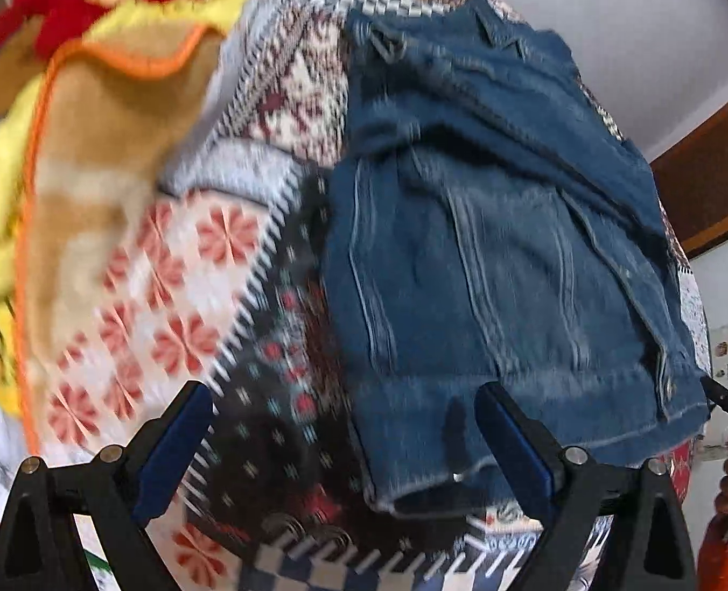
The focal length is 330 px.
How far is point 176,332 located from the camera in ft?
0.554

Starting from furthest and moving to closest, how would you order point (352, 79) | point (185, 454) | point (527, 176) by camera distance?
point (352, 79) → point (527, 176) → point (185, 454)

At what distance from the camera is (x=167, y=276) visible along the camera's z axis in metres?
0.179

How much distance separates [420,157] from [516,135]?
107 mm

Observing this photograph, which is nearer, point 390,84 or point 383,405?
point 383,405

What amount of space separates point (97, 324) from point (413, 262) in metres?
0.197

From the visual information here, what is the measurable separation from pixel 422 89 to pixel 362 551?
31.7 centimetres

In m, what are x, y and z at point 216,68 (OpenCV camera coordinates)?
(-0.110, -0.175, 0.191)

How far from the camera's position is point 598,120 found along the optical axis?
1.075ft

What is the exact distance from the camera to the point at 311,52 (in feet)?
0.837

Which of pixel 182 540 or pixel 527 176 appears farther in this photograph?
pixel 527 176

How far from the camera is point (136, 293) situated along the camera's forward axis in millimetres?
171

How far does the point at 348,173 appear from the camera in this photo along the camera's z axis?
0.654 ft

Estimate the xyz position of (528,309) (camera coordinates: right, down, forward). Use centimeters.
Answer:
(8.9, 0.8, 16.3)

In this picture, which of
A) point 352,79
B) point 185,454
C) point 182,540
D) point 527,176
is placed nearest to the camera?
point 185,454

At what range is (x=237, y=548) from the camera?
12.6 centimetres

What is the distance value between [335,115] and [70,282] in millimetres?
238

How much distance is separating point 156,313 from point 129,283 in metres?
0.030

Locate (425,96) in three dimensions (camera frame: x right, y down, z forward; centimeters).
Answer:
(5.1, -15.8, 22.6)

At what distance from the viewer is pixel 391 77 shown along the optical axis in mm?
231

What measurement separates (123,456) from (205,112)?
0.748ft

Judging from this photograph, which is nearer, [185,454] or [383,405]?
[185,454]

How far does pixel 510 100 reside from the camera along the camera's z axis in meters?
0.261
